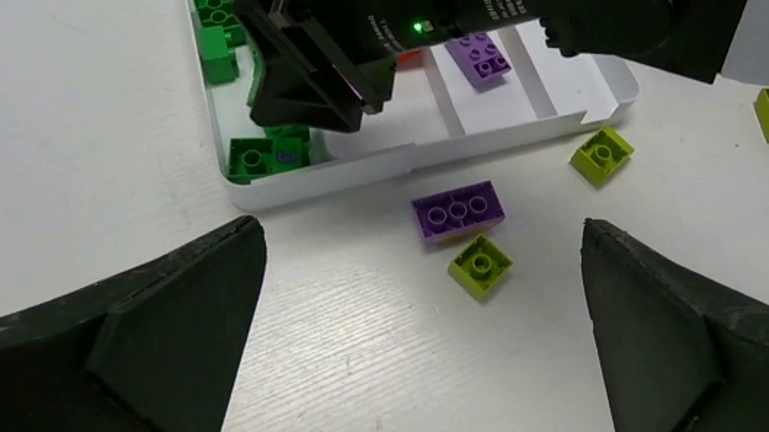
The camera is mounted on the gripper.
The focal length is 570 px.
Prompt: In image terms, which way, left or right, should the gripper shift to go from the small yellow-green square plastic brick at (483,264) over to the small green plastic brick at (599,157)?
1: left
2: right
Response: 2

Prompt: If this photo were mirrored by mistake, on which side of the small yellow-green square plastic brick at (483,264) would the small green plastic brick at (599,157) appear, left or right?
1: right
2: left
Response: 2

